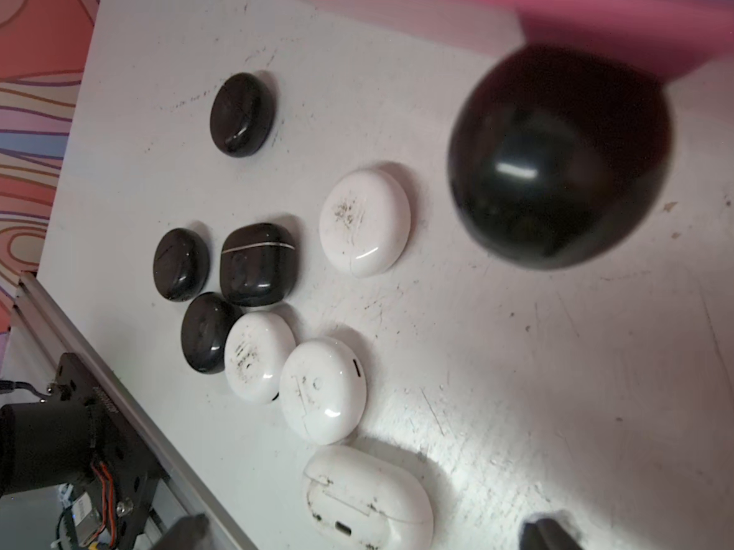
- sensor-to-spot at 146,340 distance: 13.3 inches.
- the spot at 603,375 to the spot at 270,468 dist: 7.1 inches.
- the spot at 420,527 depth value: 6.3 inches.
